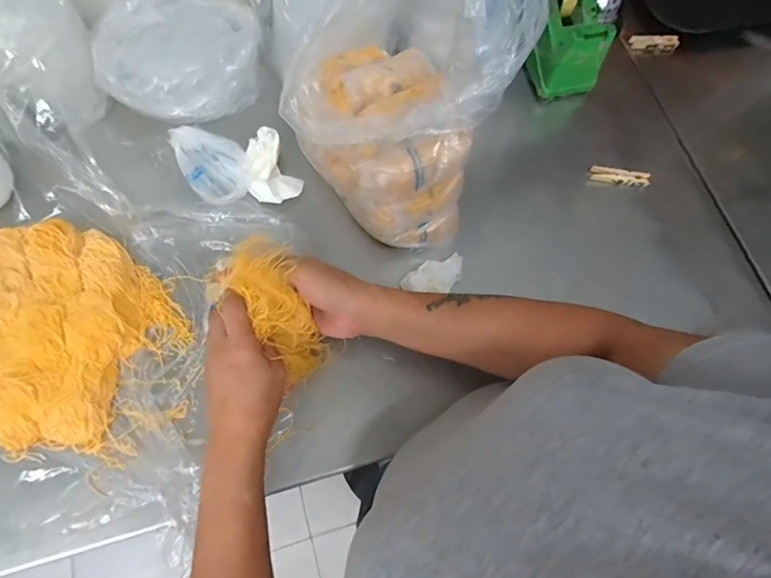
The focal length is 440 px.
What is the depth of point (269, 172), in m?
0.520
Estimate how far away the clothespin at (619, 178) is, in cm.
55.9
